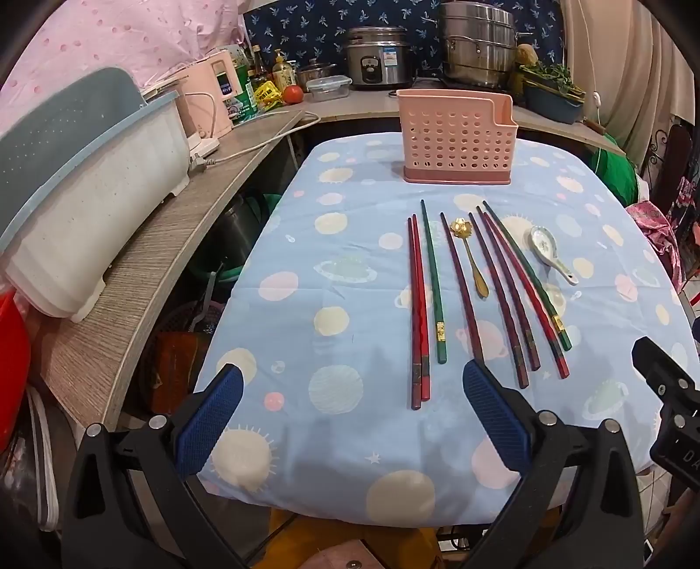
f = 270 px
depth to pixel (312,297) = 28.7 cm
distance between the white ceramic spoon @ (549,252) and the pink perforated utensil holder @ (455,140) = 20.6 cm
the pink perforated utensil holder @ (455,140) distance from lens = 33.5 cm
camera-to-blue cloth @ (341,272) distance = 30.4 cm
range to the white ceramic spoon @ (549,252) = 27.1 cm
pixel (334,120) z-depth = 62.1 cm
